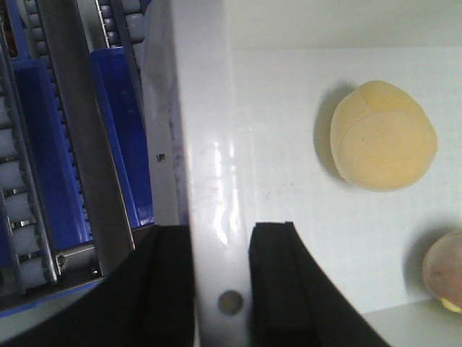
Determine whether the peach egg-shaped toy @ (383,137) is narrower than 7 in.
yep
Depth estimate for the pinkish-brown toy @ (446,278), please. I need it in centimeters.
approx. 30.9 cm
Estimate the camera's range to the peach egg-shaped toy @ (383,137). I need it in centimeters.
approx. 29.5 cm
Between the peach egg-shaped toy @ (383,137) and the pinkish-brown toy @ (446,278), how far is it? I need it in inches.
approx. 5.4 in
